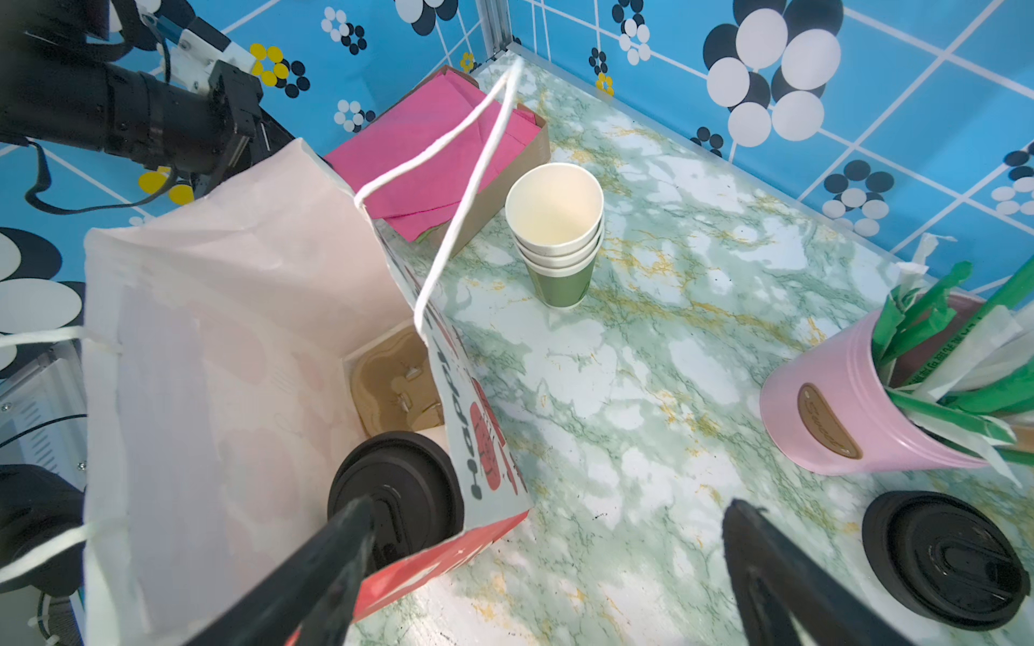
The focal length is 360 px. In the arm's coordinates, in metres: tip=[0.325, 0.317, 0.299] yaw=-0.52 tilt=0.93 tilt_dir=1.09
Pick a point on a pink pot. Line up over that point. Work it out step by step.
Pink pot: pixel (835, 422)
Going straight down, the gripper lands at: (553, 515)
Offset right in the picture ~ 0.211 m
Offset up in the picture ~ 0.060 m
Picture right, in the arm's axes = (cos(yaw), sin(yaw)) = (cos(-0.52), sin(-0.52)) = (0.868, -0.497)
Picture up, in the arm's axes = (-sin(yaw), cos(yaw)) = (0.497, 0.868)
Move = offset right * picture right + offset up * picture up = 0.211 * (0.868, -0.497) + 0.060 * (0.497, 0.868) = (0.213, -0.053) m
Goal = tip + move = (0.325, 0.317) + (0.213, -0.053) = (0.538, 0.264) m
Distance to move = sqrt(0.213**2 + (-0.053)**2) = 0.219 m
Lined up to begin with (within 0.02 m)? 0.219 >= 0.02, so no
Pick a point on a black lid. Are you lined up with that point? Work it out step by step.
Black lid: pixel (945, 563)
Going straight down, the gripper lands at: (553, 515)
Offset right in the picture ~ 0.300 m
Offset up in the picture ~ -0.029 m
Picture right, in the arm's axes = (cos(yaw), sin(yaw)) = (cos(-0.52), sin(-0.52)) = (0.868, -0.497)
Picture up, in the arm's axes = (-sin(yaw), cos(yaw)) = (0.497, 0.868)
Move = offset right * picture right + offset up * picture up = 0.300 * (0.868, -0.497) + (-0.029) * (0.497, 0.868) = (0.246, -0.174) m
Goal = tip + move = (0.325, 0.317) + (0.246, -0.174) = (0.571, 0.143) m
Distance to move = sqrt(0.246**2 + (-0.174)**2) = 0.301 m
Lined up (within 0.02 m)? 0.301 >= 0.02, so no
